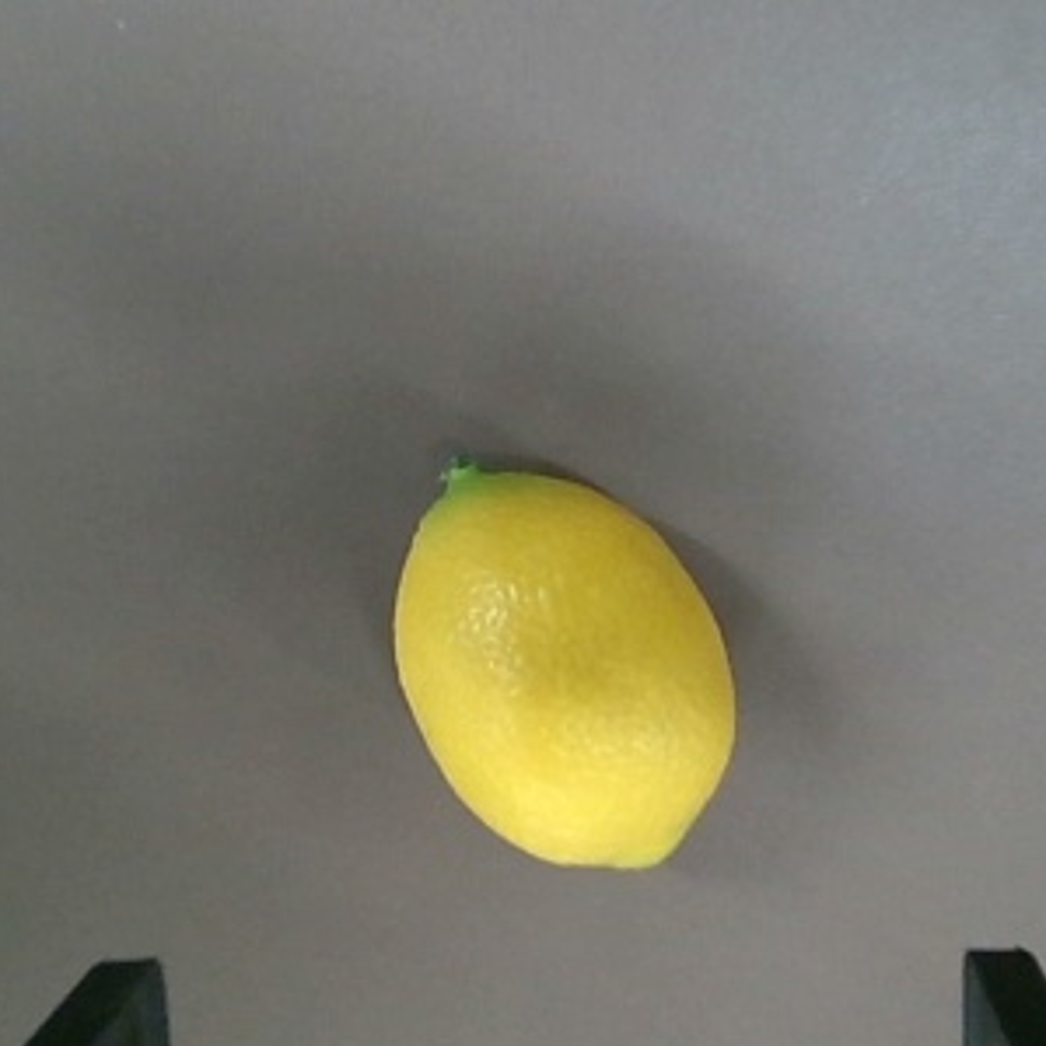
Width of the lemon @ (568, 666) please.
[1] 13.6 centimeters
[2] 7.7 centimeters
2
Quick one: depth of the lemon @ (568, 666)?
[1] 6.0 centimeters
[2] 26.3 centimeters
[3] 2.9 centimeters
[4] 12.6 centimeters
2
